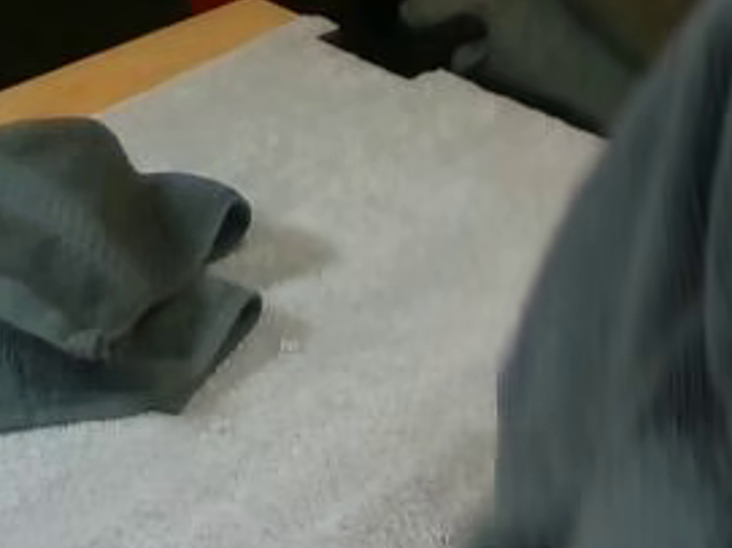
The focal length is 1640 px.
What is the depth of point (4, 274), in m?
0.597
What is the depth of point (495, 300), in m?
0.666
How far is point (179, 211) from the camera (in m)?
0.675
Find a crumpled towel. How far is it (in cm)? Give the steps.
Pixel: (31, 276)
Edges: (8, 124), (55, 425)
Size in pixels = sqrt((55 - 8)^2 + (425 - 124)^2) = 305 px
True size: about 12.1 cm
Depth = focal length * true size / size in pixels = 1640 * 12.1 / 305 = 65.1 cm
